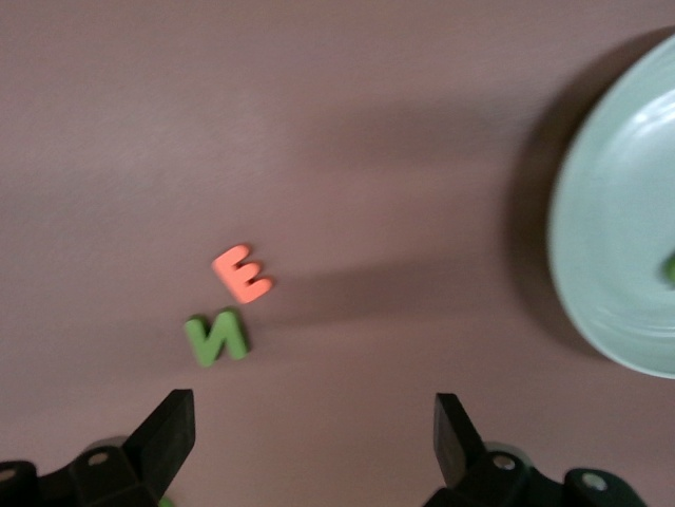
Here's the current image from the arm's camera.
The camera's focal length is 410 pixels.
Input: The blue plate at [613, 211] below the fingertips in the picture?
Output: No.
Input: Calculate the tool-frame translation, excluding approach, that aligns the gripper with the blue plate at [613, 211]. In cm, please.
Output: To line the gripper up with the blue plate at [613, 211] in its own frame, it should move 16.7 cm to the right and 8.2 cm up.
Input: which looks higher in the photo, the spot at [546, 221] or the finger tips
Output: In the photo, the spot at [546, 221] appears higher than the finger tips.
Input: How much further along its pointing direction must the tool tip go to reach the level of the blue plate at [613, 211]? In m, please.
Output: To be level with the blue plate at [613, 211], the gripper must still advance 0.076 m.
